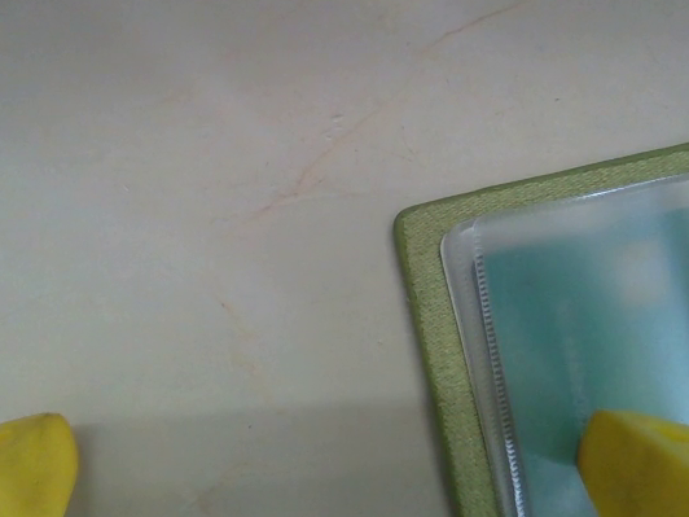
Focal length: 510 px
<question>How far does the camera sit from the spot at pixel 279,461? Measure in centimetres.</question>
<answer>The spot at pixel 279,461 sits about 10.2 centimetres away.</answer>
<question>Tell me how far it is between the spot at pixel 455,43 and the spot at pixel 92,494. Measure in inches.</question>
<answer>My estimate is 4.5 inches.</answer>
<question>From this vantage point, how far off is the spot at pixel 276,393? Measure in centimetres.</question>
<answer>That's 10.1 centimetres.</answer>
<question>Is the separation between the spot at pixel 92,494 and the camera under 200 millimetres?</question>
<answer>Yes</answer>
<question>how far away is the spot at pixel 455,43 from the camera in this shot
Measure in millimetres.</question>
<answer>It's about 98 millimetres away.</answer>
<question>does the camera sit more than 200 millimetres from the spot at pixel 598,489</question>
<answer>No</answer>
